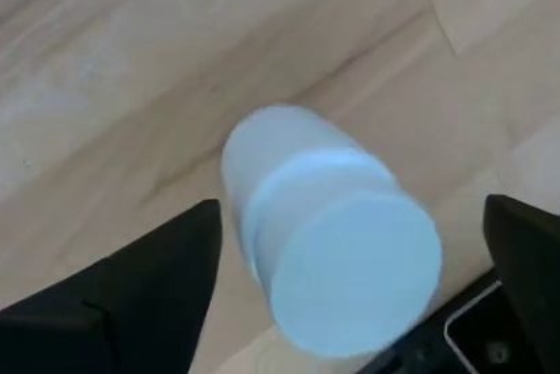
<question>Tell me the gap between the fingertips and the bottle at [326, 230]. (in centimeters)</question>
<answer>3.0 cm</answer>
